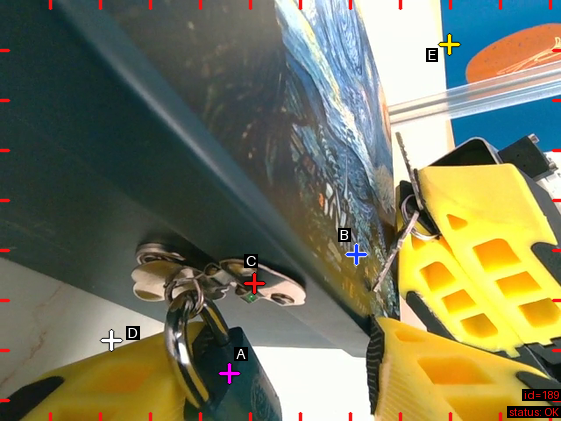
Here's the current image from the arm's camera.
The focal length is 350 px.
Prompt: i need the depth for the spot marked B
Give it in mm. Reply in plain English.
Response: The camera sees the spot marked B at a depth of 86 millimetres.

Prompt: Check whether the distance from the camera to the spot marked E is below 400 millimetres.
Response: no

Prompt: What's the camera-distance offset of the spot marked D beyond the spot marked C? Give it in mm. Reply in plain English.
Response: The extra depth of the spot marked D over the spot marked C is 39 millimetres.

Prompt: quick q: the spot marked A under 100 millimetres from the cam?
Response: yes

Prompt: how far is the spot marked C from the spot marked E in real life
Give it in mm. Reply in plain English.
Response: A straight line from the spot marked E to the spot marked C would be 578 millimetres long.

